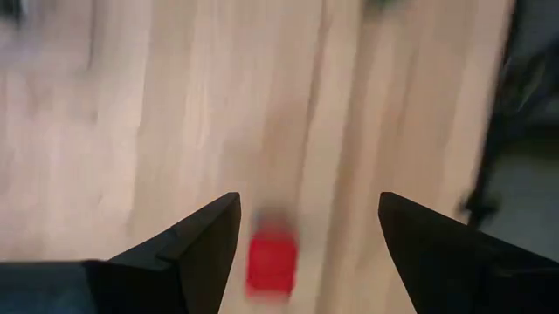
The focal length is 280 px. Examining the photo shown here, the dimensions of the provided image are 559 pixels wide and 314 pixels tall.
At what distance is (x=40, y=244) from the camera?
0.319m

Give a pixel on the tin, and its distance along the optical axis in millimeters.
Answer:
(272, 261), 267 millimeters

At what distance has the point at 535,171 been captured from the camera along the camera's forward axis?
37.7cm

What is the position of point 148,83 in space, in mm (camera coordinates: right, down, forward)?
(-150, -86, 318)

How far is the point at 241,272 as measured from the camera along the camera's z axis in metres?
0.349

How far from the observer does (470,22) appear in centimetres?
35.4

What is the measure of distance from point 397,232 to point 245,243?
0.279 metres

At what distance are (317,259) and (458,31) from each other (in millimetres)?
338

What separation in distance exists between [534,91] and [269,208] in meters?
0.332

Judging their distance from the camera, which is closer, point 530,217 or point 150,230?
point 150,230

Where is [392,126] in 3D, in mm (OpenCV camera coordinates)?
(139, -41, 355)

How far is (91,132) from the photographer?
31.5cm

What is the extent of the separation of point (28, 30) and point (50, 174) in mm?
156

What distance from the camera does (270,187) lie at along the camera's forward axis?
34.4 centimetres

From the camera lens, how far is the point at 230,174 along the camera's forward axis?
337 millimetres

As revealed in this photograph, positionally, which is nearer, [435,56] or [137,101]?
[137,101]

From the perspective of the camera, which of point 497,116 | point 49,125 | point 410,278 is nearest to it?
point 410,278

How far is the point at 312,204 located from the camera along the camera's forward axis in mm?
352
